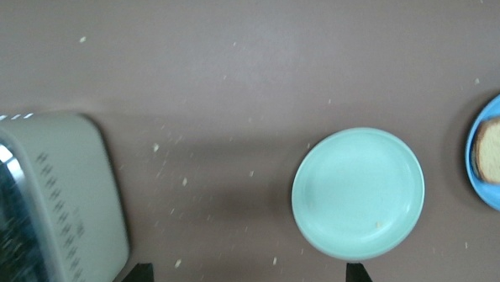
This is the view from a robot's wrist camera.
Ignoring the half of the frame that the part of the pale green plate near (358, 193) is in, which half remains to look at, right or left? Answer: Left
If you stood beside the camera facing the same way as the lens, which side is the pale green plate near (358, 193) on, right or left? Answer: Right
